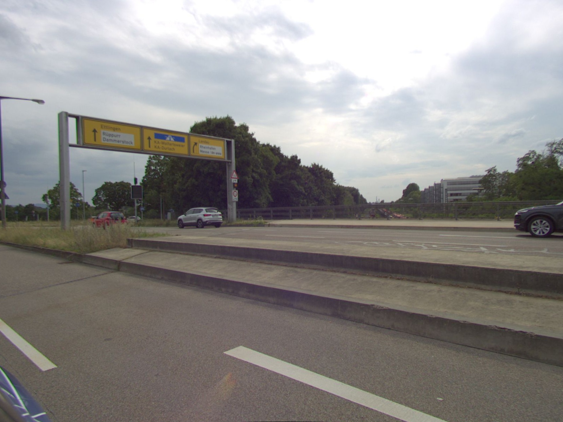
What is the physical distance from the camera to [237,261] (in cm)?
857

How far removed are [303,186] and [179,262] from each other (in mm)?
54648

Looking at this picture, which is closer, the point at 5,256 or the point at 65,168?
the point at 5,256

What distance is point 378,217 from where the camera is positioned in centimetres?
2453

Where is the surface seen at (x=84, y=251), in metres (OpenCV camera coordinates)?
(-6.70, 1.34, 12.10)

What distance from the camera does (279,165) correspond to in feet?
188

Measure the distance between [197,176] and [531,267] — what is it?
3692 centimetres

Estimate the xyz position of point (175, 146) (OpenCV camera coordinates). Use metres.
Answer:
(-7.65, -4.57, 25.51)

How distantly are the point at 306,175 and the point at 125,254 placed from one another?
58941 mm

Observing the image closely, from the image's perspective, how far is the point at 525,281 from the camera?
465 cm

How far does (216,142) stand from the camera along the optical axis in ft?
92.6

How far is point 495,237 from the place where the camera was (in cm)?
1337

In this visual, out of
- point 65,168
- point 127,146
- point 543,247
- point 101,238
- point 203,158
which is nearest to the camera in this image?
point 543,247

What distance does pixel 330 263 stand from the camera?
22.2 feet

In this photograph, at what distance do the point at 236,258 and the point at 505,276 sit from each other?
5.67 metres

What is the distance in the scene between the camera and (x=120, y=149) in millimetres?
22539

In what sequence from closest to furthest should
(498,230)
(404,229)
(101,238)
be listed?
(101,238), (498,230), (404,229)

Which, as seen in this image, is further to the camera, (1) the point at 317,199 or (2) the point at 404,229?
(1) the point at 317,199

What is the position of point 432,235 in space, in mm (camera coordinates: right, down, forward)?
(6528, 1034, 15014)

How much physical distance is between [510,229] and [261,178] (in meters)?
31.5

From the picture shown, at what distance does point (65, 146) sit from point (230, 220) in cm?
1295

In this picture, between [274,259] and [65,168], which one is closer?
[274,259]

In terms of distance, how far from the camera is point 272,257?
25.5 feet
